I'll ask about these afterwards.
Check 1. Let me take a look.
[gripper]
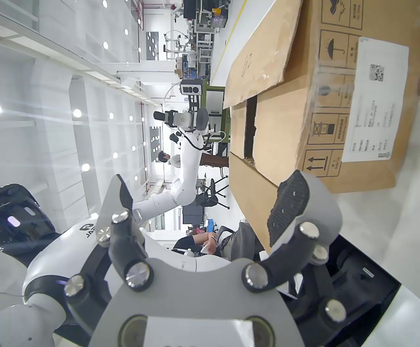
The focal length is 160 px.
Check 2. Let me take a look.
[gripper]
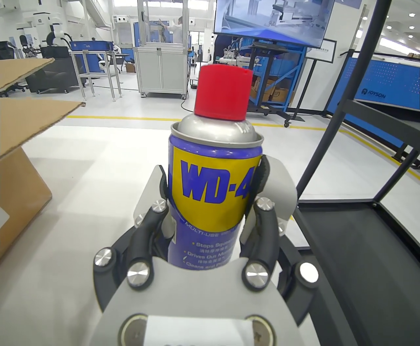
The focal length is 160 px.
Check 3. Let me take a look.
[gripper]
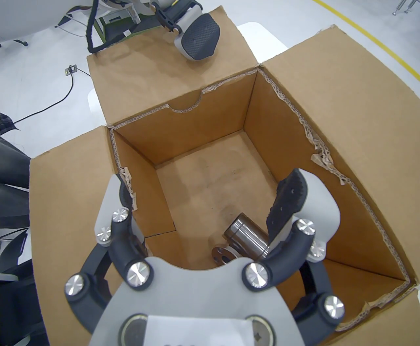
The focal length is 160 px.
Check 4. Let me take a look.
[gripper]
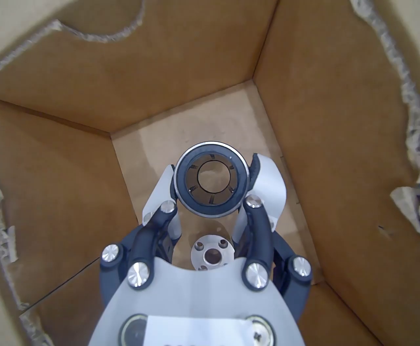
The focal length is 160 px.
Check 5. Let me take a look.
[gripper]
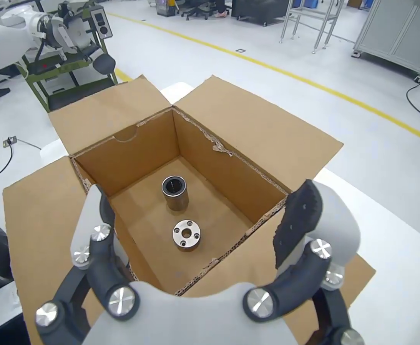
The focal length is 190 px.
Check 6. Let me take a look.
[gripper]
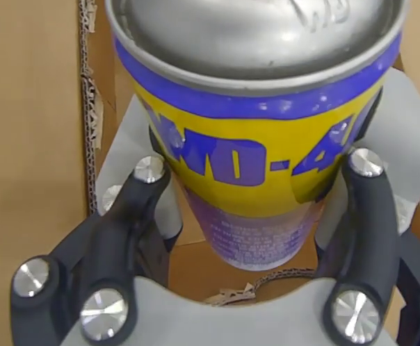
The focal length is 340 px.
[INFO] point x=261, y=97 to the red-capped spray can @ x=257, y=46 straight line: 1.0 cm
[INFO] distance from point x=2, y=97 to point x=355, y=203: 20.0 cm
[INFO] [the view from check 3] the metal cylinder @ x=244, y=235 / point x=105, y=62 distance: 32.9 cm
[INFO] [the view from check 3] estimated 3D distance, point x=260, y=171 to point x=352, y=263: 19.7 cm
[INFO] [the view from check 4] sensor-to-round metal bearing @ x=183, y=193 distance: 10.7 cm
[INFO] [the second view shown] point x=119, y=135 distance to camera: 41.6 cm
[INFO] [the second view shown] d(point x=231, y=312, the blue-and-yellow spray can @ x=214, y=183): 5.5 cm
